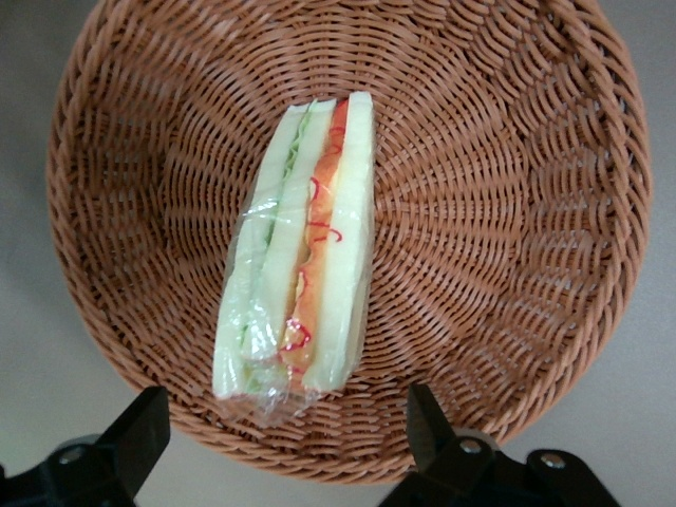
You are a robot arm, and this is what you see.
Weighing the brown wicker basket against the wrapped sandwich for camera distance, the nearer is the wrapped sandwich.
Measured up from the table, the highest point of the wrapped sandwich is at 4.8 in.
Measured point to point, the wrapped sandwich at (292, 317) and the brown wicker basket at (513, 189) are 6.0 in apart.
